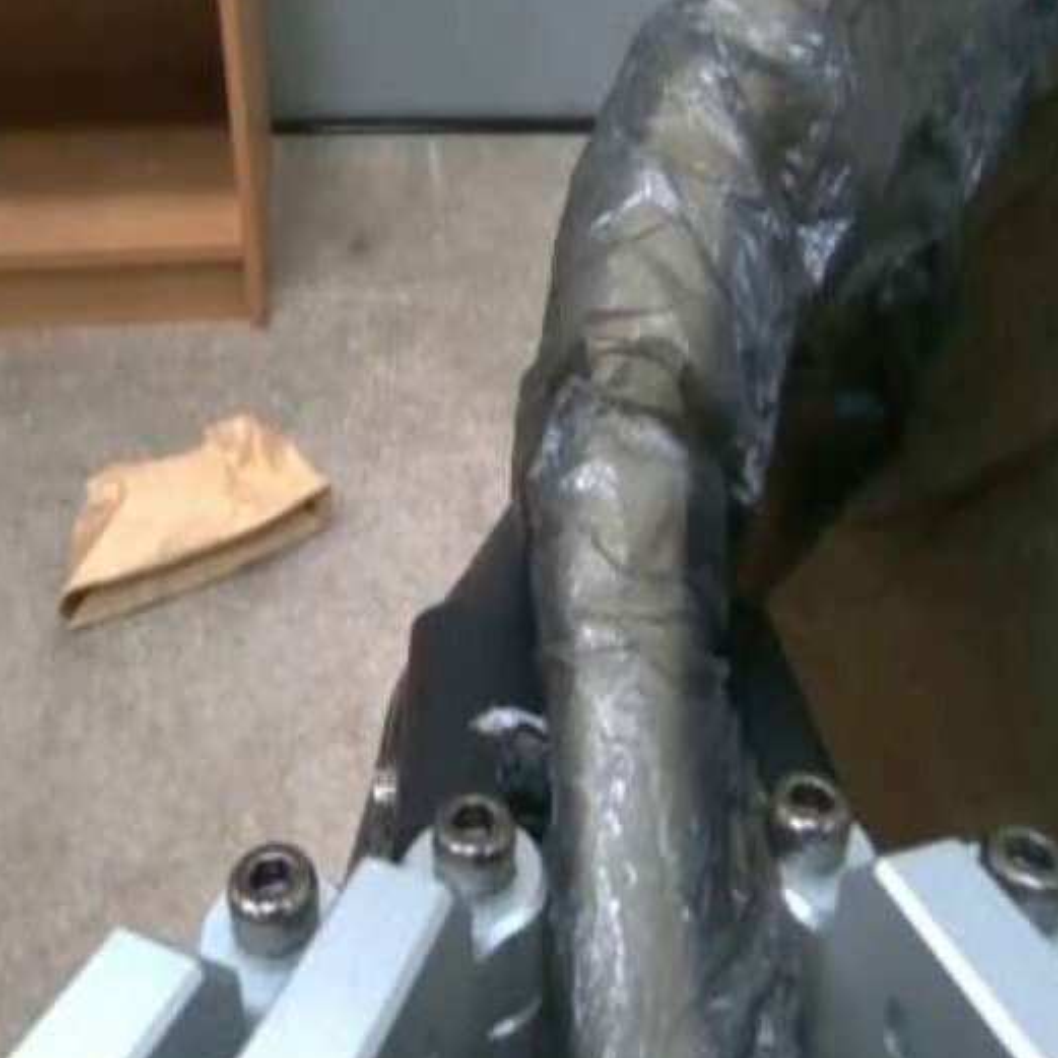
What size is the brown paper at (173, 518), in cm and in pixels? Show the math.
Real size ≈ 17.8 cm
Edge pixels: (69, 561), (310, 464)
Apparent size = √((310 - 69)² + (561 - 464)²) = 260 px
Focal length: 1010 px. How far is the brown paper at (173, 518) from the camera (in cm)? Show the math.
Distance from the camera = focal length × real size / apparent size = 1010 × 17.8 / 260 = 69.1 cm
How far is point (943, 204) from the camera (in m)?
0.158
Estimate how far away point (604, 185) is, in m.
0.135
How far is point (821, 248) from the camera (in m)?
0.140
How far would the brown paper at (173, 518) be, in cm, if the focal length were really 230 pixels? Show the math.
Distance from the camera = focal length × real size / apparent size = 230 × 17.8 / 260 = 15.7 cm
